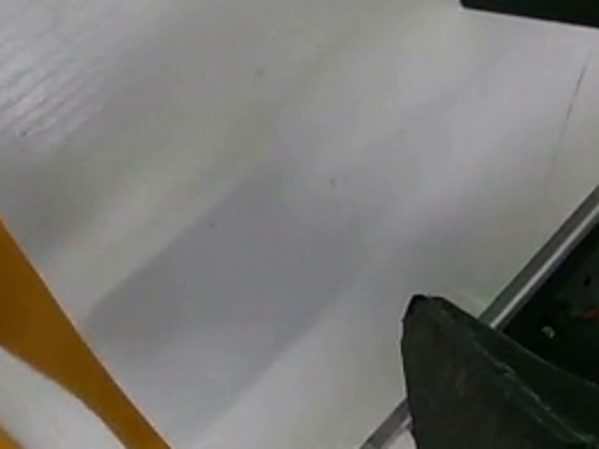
(1) Compare the depth of the spot at pixel <196, 215> and the spot at pixel <365, 120>; which is closer to the camera?
(A) the spot at pixel <196, 215>
(B) the spot at pixel <365, 120>
Solution: (A) the spot at pixel <196, 215>
(2) Compare the depth of the spot at pixel <229, 67> and the spot at pixel <21, 72>; which is closer to the camera?
(A) the spot at pixel <21, 72>
(B) the spot at pixel <229, 67>
Solution: (A) the spot at pixel <21, 72>
(3) Compare the depth of the spot at pixel <390, 300> and the spot at pixel <282, 189>; which is closer to the camera?
(A) the spot at pixel <282, 189>
(B) the spot at pixel <390, 300>
Solution: (A) the spot at pixel <282, 189>
(4) Give the 3D distance separating the spot at pixel <282, 189> and the spot at pixel <390, 300>.
(A) 6.7 cm
(B) 9.9 cm
Solution: (B) 9.9 cm
(5) Estimate the distance between the camera and the spot at pixel <494, 321>.
(A) 83.0 cm
(B) 47.5 cm
(C) 144.9 cm
Solution: (B) 47.5 cm
(6) Quick check: how far is the spot at pixel <196, 215> from the spot at pixel <21, 72>?
(A) 8.4 cm
(B) 25.5 cm
(C) 17.6 cm
(D) 12.1 cm
Solution: (A) 8.4 cm
